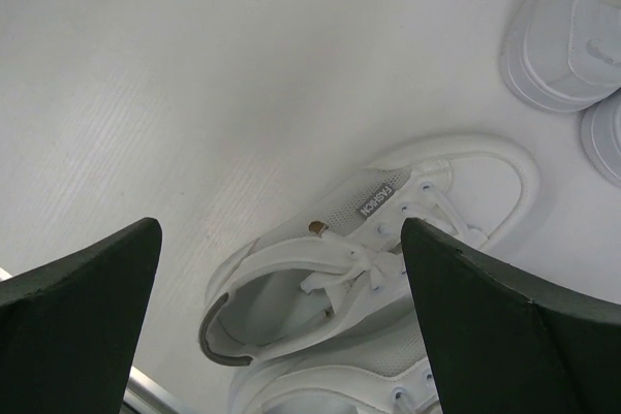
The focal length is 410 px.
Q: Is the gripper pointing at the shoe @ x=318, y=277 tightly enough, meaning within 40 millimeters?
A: No.
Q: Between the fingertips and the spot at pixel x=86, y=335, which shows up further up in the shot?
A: The fingertips are further up in the shot.
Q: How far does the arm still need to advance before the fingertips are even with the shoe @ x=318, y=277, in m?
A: The approach-axis offset between the TCP and the shoe @ x=318, y=277 is 0.021 meters.
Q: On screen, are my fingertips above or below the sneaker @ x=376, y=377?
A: The fingertips appear above the sneaker @ x=376, y=377 in the photo.
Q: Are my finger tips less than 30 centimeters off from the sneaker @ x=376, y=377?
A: Yes.
